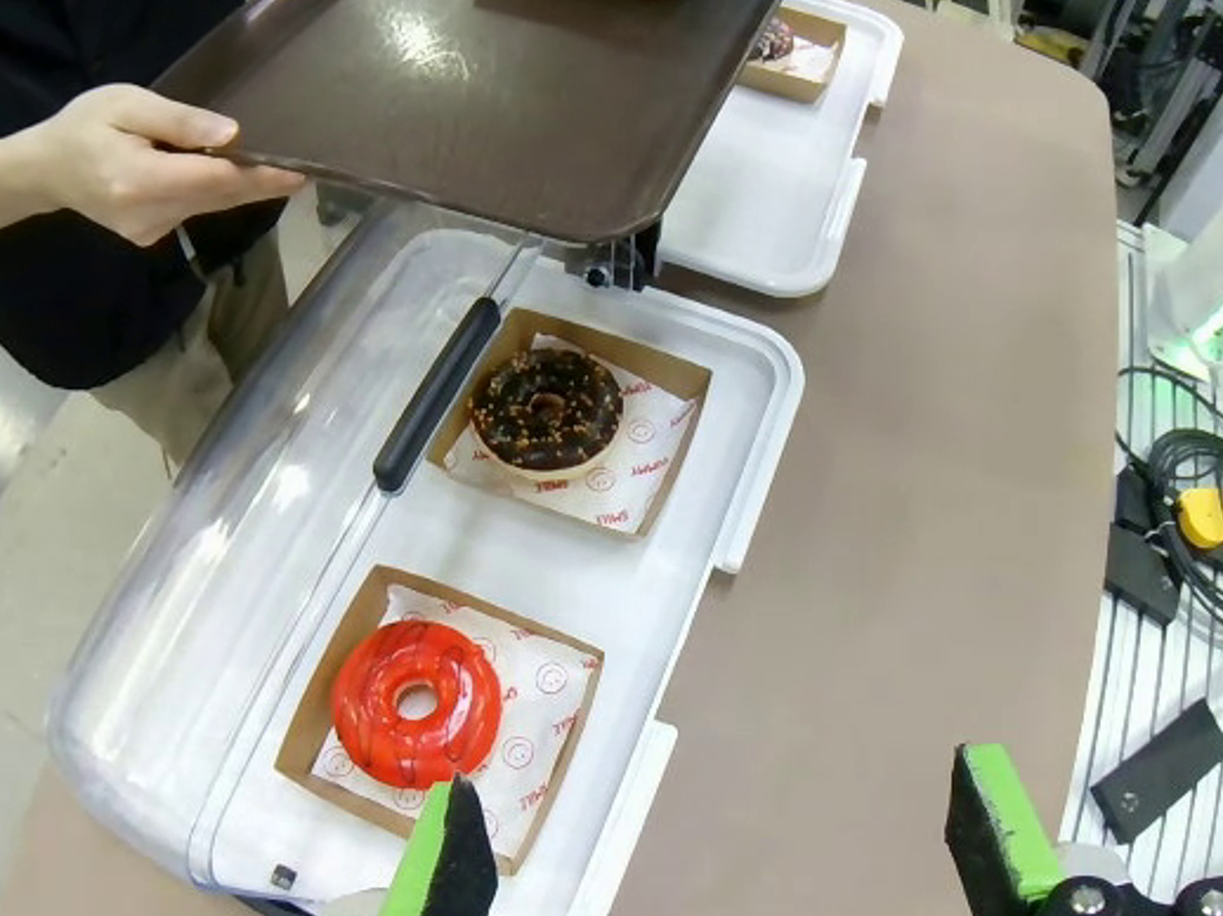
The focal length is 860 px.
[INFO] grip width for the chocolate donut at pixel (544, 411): 9.3 cm
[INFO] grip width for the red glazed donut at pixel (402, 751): 8.9 cm
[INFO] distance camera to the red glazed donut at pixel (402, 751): 41.9 cm
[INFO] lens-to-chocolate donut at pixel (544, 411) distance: 51.8 cm
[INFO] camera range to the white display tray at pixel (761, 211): 67.1 cm
